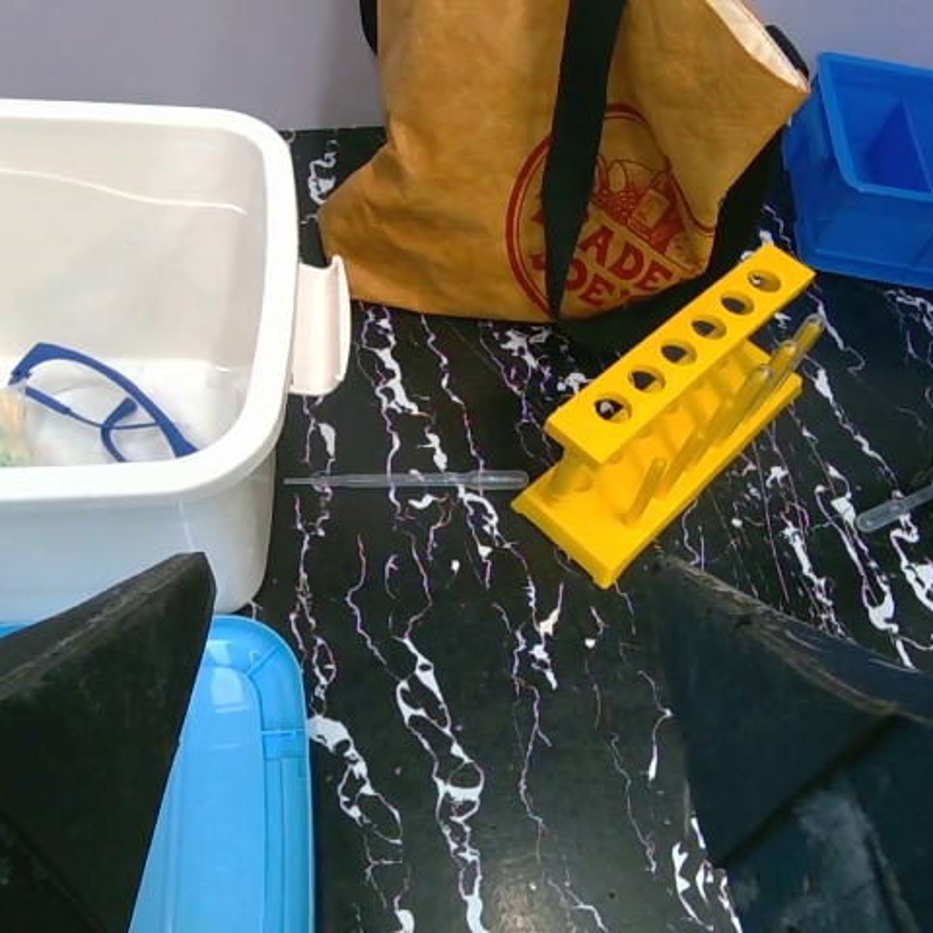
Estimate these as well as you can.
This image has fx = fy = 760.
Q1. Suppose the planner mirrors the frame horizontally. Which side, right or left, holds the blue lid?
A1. Right

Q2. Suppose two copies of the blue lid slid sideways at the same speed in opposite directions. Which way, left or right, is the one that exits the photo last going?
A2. Right

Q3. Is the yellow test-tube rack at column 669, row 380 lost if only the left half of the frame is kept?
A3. Yes

